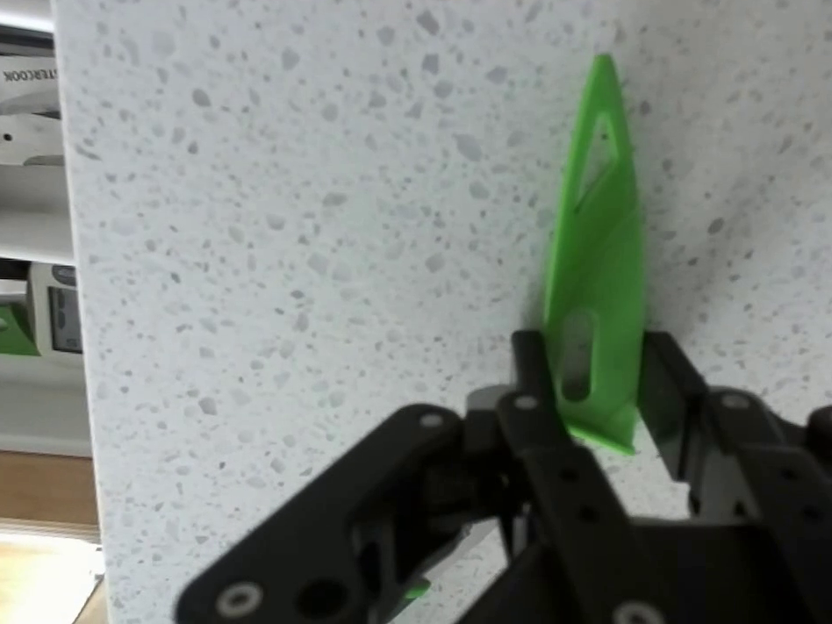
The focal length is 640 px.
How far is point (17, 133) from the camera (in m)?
0.271
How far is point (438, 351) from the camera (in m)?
0.171
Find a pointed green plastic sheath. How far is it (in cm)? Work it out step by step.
Location: (593, 284)
Edges: (594, 60), (594, 441)
Apparent size = 441 - 60 = 381 px
Physical size ≈ 9.5 cm
Depth = focal length · physical size / apparent size = 640 · 9.5 / 381 = 16.0 cm
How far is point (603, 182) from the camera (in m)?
0.149
